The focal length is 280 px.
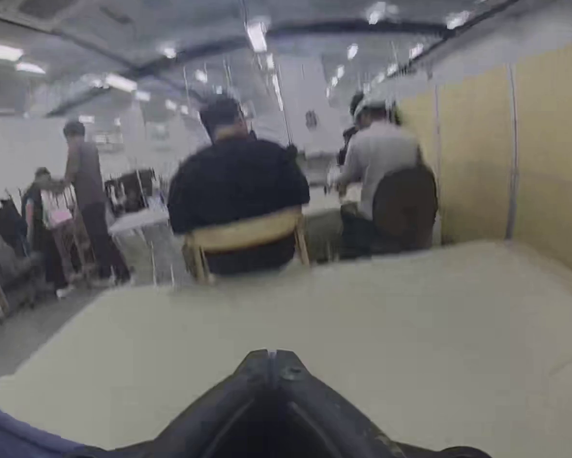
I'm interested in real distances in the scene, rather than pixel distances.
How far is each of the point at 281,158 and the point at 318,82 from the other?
231.87 inches

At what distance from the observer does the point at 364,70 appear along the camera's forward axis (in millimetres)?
5987

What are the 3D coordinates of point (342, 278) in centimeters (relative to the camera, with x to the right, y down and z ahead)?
(21.0, 18.4, 99.8)

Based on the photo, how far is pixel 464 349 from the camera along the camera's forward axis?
0.521 metres

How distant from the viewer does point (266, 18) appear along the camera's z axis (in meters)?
5.185

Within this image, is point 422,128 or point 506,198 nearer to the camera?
point 506,198

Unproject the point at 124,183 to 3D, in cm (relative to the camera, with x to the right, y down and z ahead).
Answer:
(-391.7, -113.5, 589.1)

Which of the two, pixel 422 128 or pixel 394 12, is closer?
pixel 422 128

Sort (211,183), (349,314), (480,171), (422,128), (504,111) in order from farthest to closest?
(422,128), (480,171), (504,111), (211,183), (349,314)

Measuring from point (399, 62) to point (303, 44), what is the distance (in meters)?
2.533

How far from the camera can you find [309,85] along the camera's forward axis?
5.993m

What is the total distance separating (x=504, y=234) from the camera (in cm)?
143.2

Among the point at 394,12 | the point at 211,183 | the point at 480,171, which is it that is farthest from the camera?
the point at 394,12

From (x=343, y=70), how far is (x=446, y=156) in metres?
5.044

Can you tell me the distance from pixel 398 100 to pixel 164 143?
19.631ft

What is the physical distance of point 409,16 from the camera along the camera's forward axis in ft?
16.400

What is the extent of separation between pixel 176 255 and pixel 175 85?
6054 millimetres

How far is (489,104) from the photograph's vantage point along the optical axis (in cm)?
140.0

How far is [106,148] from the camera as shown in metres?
6.384

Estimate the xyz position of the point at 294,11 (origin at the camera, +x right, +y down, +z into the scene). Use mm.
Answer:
(246, -5064, 5125)

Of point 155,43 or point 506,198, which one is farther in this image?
point 155,43

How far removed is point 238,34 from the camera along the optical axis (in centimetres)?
526.3

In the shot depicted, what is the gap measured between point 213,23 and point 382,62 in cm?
426.3
